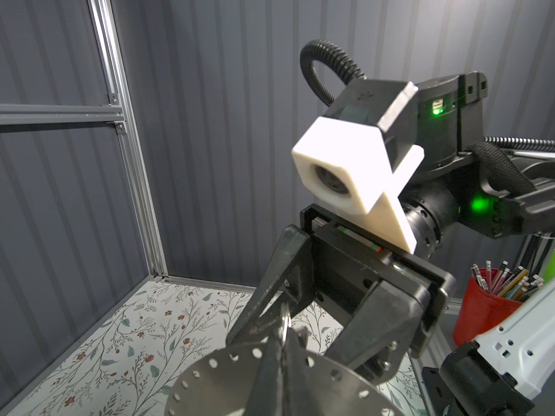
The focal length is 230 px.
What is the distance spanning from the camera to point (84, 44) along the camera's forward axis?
52.3 centimetres

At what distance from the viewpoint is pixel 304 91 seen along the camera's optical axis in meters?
0.524

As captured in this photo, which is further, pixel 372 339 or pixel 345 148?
pixel 372 339

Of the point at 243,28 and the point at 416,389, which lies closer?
the point at 416,389

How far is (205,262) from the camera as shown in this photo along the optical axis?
2.466 feet

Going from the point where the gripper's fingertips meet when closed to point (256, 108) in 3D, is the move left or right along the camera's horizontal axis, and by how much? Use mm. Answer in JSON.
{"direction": "left", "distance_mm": 51}

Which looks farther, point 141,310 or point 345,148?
point 141,310

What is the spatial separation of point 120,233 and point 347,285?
693mm

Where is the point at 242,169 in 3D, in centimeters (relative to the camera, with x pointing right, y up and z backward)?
(-9.0, 9.5, -61.6)

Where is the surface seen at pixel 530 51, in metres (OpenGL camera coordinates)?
(0.468, 0.271, -0.424)

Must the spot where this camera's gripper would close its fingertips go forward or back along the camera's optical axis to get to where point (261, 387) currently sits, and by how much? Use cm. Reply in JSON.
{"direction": "back", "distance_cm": 3.0}

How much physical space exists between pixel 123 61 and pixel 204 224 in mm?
437

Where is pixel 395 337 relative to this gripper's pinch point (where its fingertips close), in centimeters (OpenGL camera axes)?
(5.5, -0.7, -1.6)

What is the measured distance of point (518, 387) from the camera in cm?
27.7

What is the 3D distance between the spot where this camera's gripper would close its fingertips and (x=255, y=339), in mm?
62

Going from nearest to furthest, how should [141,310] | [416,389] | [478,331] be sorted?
[416,389]
[478,331]
[141,310]

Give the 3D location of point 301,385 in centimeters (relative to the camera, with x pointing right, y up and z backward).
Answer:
(0.7, -4.6, -6.5)

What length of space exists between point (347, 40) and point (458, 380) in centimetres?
57.6

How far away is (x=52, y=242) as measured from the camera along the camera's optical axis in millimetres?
490

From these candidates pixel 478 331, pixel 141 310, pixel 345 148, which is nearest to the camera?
pixel 345 148

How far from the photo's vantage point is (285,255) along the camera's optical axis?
15.1 cm

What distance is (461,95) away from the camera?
154 millimetres

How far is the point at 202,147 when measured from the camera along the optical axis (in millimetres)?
619

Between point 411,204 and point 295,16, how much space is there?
48.1 cm

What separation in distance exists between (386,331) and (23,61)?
0.667 metres

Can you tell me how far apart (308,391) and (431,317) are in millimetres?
96

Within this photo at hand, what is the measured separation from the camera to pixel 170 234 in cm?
74.3
